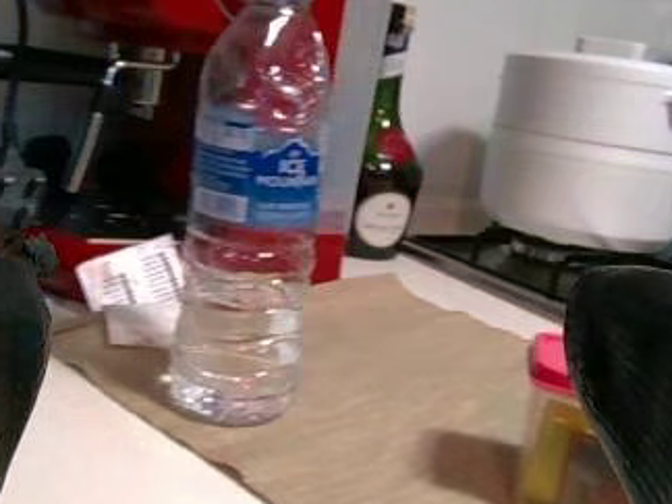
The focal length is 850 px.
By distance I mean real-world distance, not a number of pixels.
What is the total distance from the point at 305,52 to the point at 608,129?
48.5cm

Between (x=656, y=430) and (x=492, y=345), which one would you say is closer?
(x=656, y=430)

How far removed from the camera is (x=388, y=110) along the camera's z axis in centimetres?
81.6

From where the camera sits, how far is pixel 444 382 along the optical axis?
0.513 metres

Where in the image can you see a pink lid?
[550, 364]

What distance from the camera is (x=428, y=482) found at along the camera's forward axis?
1.261ft

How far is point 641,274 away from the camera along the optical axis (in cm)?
9.6

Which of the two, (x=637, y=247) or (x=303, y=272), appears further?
(x=637, y=247)

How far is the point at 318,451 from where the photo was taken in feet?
1.295

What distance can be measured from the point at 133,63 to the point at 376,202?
12.50 inches

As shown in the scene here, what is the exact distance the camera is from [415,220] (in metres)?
0.999

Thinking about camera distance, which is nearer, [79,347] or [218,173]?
[218,173]

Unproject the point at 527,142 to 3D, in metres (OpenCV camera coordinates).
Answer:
(0.180, -0.104, 0.814)

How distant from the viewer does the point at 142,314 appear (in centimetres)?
50.4

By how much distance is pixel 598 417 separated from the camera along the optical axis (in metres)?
0.099

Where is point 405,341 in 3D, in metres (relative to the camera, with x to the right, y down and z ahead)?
(0.045, 0.060, 0.575)

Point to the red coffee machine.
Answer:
[193, 65]

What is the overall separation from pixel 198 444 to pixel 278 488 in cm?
4.7
